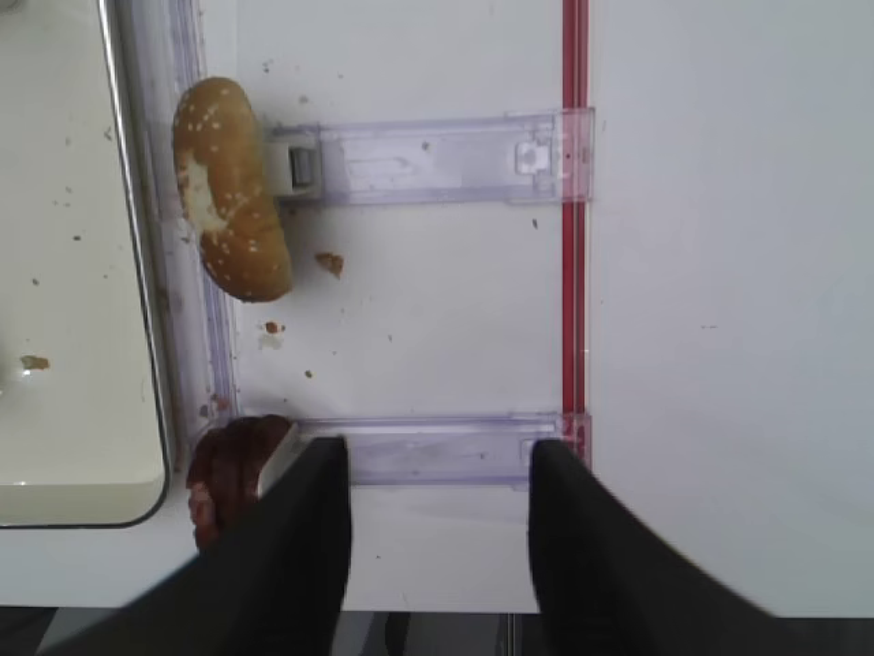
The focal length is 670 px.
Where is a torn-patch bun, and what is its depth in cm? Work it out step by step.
Position in the image: (228, 208)
Endpoints: (201, 81), (251, 301)
Size in the image = √((251 - 201)² + (301 - 81)²) = 226 px
Actual size ≈ 7.7 cm
Distance = focal length × actual size / size in the image = 670 × 7.7 / 226 = 22.8 cm
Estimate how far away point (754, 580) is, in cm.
32.1
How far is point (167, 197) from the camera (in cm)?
30.0
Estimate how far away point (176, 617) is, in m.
0.067
